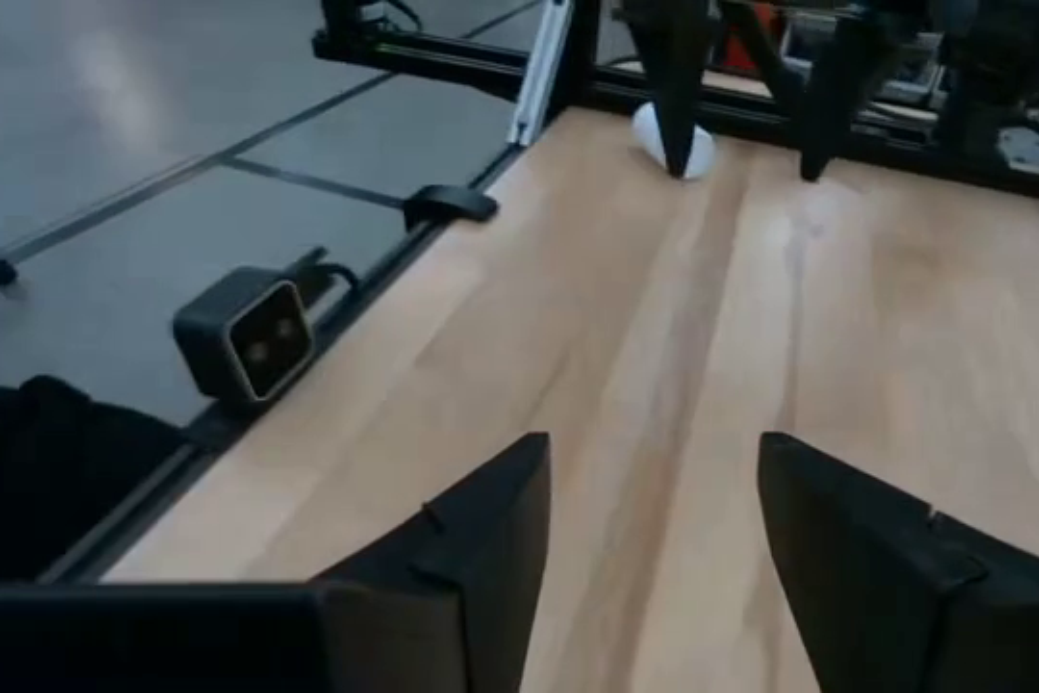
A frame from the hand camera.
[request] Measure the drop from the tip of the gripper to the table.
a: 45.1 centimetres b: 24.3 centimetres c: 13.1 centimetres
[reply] c
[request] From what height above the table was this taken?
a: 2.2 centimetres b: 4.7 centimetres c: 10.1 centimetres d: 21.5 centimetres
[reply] d
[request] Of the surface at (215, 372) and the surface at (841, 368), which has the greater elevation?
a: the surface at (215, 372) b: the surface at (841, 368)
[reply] a
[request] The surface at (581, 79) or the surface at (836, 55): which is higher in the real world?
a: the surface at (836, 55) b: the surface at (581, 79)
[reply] a
